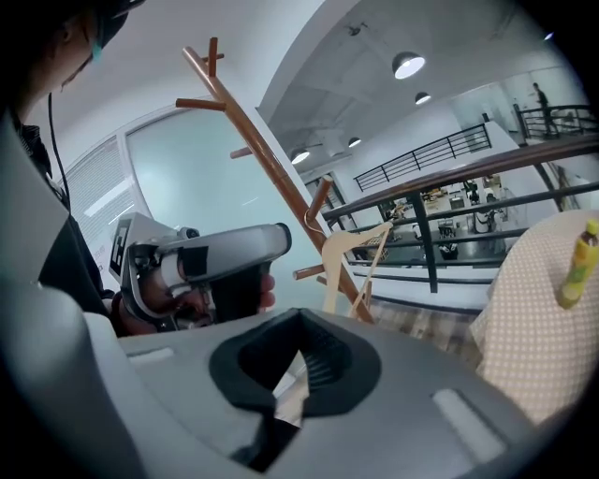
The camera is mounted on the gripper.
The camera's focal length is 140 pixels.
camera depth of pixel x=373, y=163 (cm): 589
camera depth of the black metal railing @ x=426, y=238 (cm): 77
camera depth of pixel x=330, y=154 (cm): 386
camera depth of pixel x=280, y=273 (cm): 106
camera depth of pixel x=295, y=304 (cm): 110
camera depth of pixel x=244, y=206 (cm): 95
